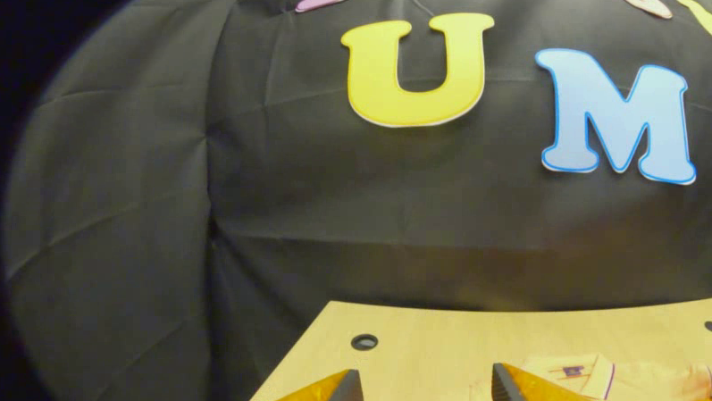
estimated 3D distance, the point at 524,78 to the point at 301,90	58.4 cm.
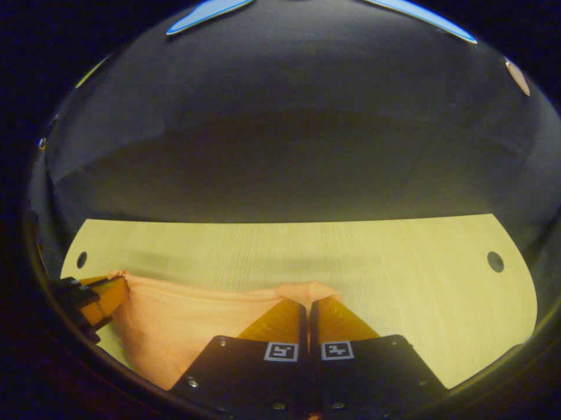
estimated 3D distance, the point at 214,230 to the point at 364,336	31.0 cm.
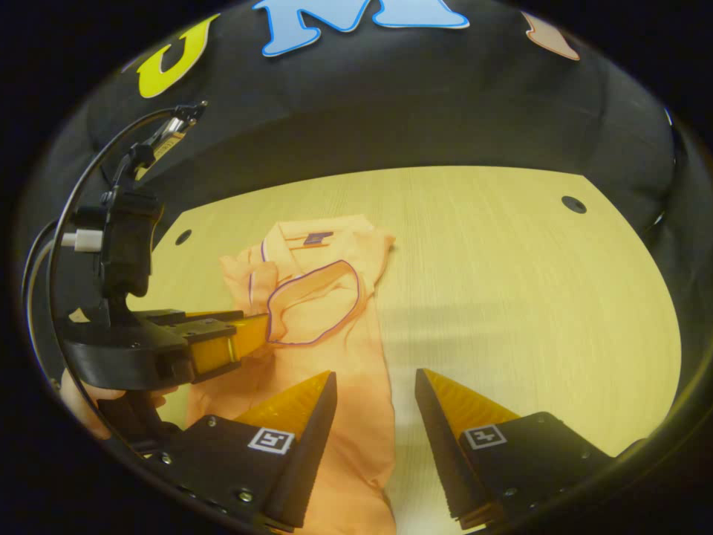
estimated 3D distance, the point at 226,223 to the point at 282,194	15.0 cm.
